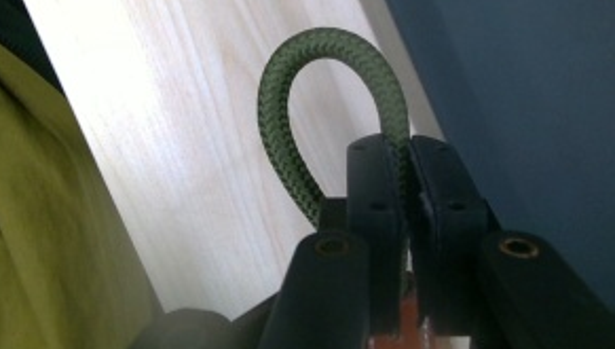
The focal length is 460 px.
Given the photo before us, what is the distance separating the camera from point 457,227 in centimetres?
7.4

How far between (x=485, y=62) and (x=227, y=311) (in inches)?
5.84

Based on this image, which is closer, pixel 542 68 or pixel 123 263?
pixel 542 68

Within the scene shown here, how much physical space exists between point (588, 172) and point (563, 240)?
28 millimetres

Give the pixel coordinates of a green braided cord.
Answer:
(318, 94)

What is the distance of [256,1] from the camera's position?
0.178 m

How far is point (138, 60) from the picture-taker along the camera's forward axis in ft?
0.629

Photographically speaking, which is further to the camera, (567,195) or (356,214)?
(567,195)

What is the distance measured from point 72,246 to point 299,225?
0.469 ft

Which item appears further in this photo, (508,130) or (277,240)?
(277,240)

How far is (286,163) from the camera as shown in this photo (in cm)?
9.9

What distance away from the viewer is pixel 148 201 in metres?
0.202

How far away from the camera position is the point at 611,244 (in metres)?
0.169

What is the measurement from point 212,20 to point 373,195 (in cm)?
13.1

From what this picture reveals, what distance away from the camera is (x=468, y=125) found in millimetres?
171

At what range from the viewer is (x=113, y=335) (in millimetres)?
283

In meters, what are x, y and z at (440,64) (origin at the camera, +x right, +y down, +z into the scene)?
(0.051, -0.042, 0.169)

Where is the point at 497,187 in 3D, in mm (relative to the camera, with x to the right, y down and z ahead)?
(75, 5, 173)
